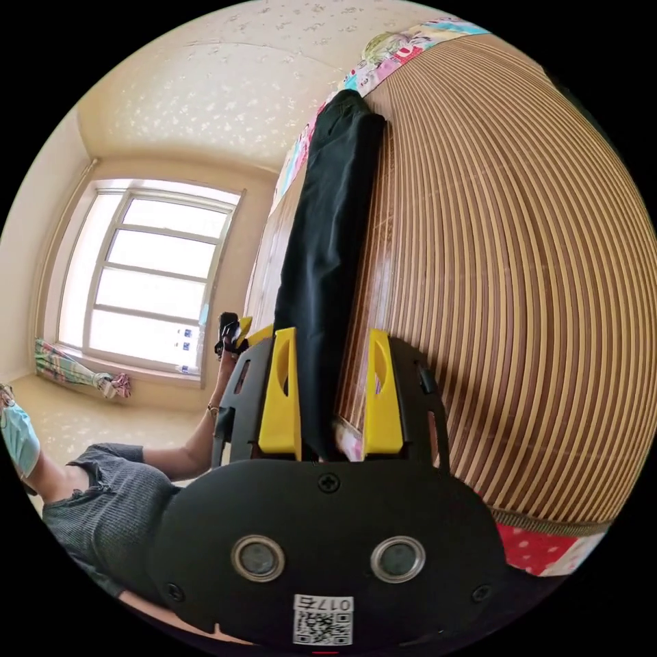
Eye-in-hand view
- The spot at (162, 393) is how far from the camera?
A. 4.6 feet B. 2.4 feet
- A.
- distance the spot at (188, 301) and the spot at (168, 233)
A. 0.5 feet B. 0.2 feet C. 2.5 feet D. 1.2 feet
- C.
- What's the camera depth reading for the spot at (198, 393)?
A. 5.2 feet B. 1.1 feet C. 2.4 feet
- A.
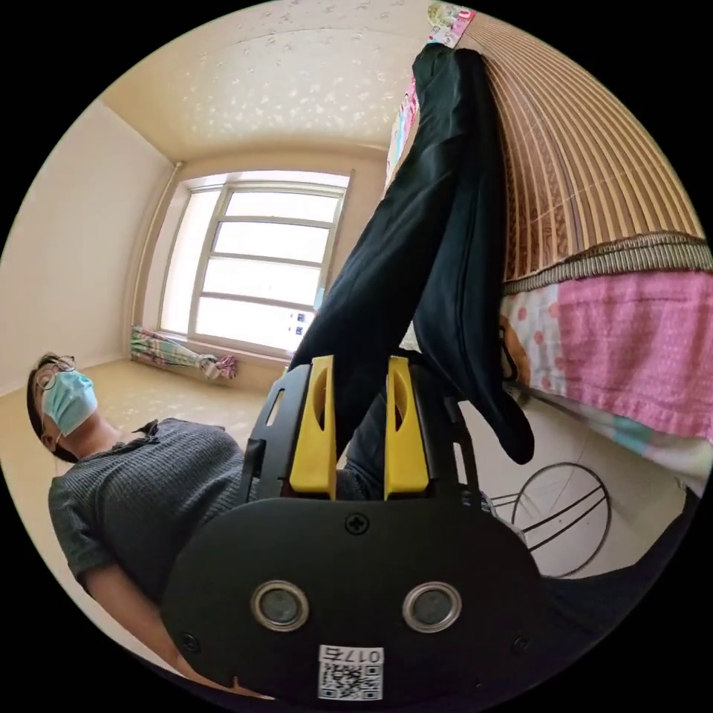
- The spot at (279, 203) is how far from the camera?
A. 9.3 feet B. 5.6 feet
- B.
- distance the spot at (244, 372) and the spot at (279, 203)
A. 5.9 feet B. 3.0 feet
- A.
- What's the camera depth reading for the spot at (173, 350)?
A. 12.5 feet B. 8.2 feet C. 5.4 feet
- C.
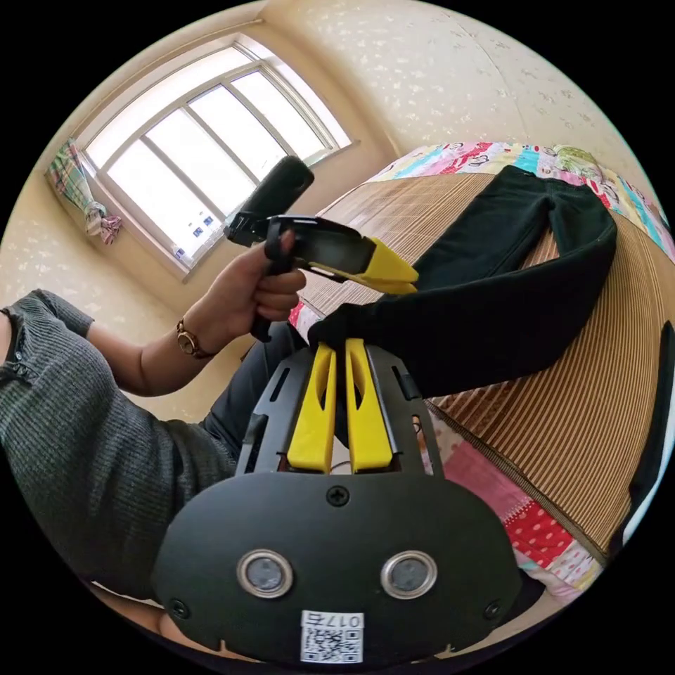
- The spot at (408, 219) is how far from the camera?
A. 4.6 feet B. 1.7 feet C. 7.4 feet D. 2.8 feet
- B.
- distance the spot at (206, 424) and the spot at (408, 219)
A. 1.6 feet B. 0.9 feet C. 0.5 feet D. 2.8 feet
- D.
- What's the camera depth reading for the spot at (225, 200)?
A. 8.4 feet B. 17.0 feet C. 4.1 feet
- C.
